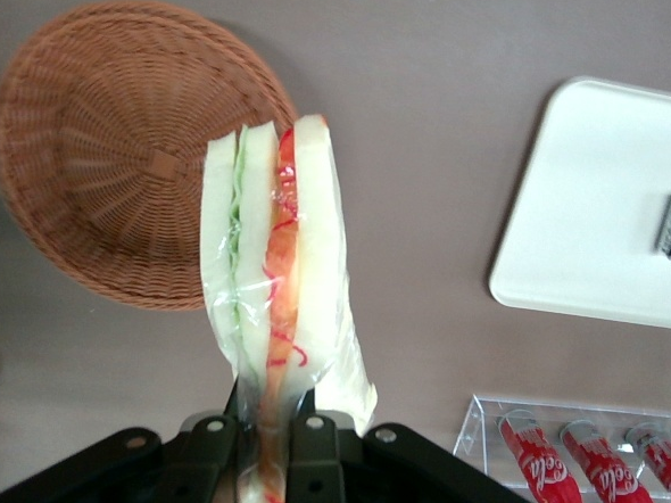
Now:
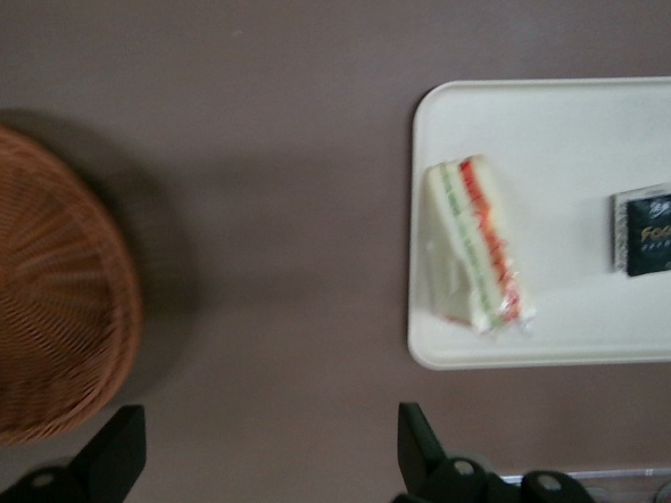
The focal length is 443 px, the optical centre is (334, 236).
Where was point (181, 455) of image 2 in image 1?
hidden
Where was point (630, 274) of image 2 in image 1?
[669, 258]
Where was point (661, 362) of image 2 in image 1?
[664, 329]
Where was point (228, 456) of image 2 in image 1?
hidden
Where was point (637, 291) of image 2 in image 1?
[670, 272]
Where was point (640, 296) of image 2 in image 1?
[666, 276]
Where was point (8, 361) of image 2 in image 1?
[159, 240]
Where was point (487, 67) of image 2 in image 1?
[613, 72]
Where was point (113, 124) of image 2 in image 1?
[304, 53]
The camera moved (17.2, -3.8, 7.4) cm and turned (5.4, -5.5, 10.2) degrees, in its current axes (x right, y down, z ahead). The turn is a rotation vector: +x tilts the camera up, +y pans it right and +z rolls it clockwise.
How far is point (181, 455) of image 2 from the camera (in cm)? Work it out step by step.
Same point in image 1: hidden, so can't triangulate
Estimated depth ~ 46.8 cm
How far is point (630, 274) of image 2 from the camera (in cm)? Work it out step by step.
Same point in image 1: (669, 258)
Lens distortion: small
Corrected for the turn = (669, 258) rotated by (-5.4, 5.5, -10.2) degrees = (745, 234)
Shift in x = 745 - 630 = 115 px
Pixels from centre = 745 - 334 = 411 px
Depth = (focal length * move right - pixels from centre * move ahead) / shift = (443 * 17.2 - 411 * 7.4) / 115 = (7619.6 - 3041.4) / 115 = 4578.2 / 115 = 39.8 cm
